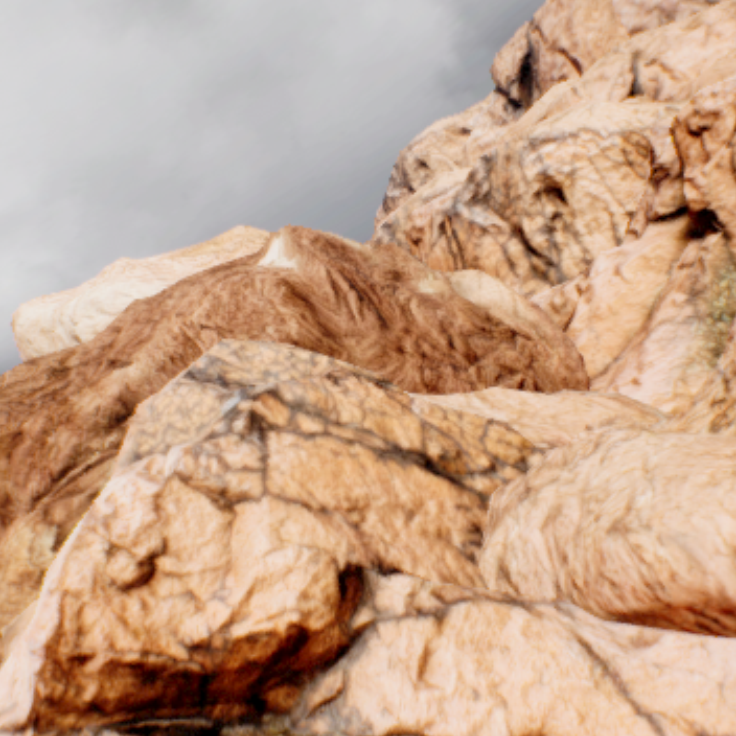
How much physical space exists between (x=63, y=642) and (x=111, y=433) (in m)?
8.34

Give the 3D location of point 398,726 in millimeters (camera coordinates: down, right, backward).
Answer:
(4890, 436, -9637)

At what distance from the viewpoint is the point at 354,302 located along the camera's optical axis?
65.7 feet

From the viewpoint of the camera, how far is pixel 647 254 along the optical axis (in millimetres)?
30850

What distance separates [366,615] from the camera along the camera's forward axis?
34.7ft

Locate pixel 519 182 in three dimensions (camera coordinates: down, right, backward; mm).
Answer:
(-12794, 10420, -44675)

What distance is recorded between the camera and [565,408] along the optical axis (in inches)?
815

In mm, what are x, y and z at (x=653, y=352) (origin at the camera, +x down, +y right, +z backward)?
(-737, 11524, -26754)

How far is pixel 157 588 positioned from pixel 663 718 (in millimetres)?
7038

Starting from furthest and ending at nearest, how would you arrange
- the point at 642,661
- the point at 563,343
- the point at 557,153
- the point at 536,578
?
the point at 557,153, the point at 563,343, the point at 536,578, the point at 642,661

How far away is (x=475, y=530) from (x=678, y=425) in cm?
418

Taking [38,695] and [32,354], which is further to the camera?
[32,354]

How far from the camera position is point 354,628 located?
34.4 ft

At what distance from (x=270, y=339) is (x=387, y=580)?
28.4 ft

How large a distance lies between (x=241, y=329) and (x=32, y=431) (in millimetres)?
5808

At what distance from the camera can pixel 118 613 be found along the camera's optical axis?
976 cm

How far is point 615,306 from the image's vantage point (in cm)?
3033

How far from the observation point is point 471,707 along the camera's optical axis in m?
9.31

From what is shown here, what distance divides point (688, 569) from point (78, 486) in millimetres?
12557

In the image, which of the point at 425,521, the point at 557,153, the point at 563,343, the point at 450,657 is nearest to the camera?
the point at 450,657

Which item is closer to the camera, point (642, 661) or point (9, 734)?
point (642, 661)

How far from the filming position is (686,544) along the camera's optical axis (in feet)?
28.9

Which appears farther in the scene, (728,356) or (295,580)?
(728,356)
